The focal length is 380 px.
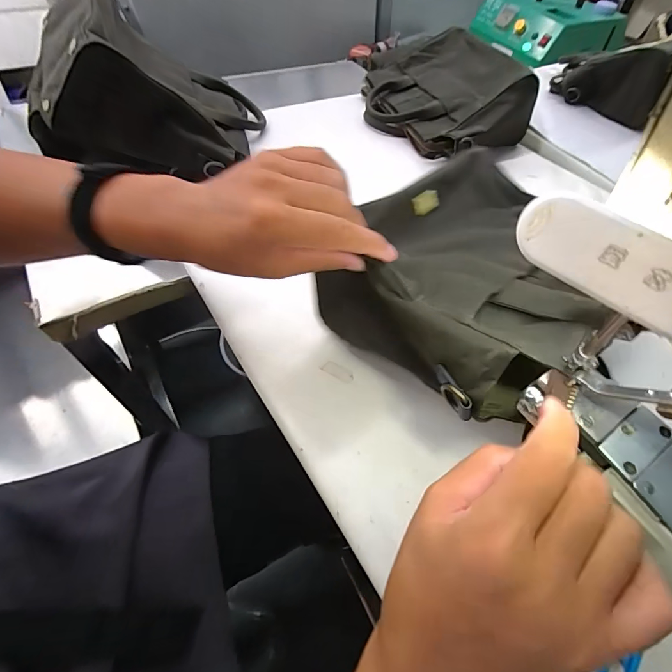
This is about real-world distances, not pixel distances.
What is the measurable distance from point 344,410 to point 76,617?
10.60 inches

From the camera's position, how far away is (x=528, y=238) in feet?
0.368

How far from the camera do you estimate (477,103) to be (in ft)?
1.887

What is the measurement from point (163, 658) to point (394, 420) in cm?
29.2

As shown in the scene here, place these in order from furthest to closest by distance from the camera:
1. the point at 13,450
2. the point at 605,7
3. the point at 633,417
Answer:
the point at 605,7 > the point at 13,450 > the point at 633,417

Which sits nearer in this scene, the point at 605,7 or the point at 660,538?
the point at 660,538

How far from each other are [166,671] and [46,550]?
0.148 m

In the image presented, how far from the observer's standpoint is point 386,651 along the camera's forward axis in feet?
0.574

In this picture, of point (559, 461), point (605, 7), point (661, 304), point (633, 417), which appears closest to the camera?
point (661, 304)

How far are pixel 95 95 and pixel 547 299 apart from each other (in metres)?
0.498

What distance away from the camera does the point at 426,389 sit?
0.353m

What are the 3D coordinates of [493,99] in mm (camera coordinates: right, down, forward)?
(250, -371, 557)

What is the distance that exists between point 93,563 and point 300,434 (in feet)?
0.705

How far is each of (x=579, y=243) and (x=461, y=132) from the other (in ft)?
1.835

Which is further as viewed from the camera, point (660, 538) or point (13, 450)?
point (13, 450)

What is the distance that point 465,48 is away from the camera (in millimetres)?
655

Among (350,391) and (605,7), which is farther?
(605,7)

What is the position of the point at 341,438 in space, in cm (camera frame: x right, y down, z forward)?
(0.8, 8.7, 33.2)

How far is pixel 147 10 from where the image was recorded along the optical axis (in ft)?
3.072

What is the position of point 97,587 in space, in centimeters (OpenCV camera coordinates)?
(-19.8, 21.3, 36.3)

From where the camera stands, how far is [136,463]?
1.457 feet

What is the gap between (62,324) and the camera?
0.436 meters

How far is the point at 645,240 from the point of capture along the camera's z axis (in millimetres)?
95
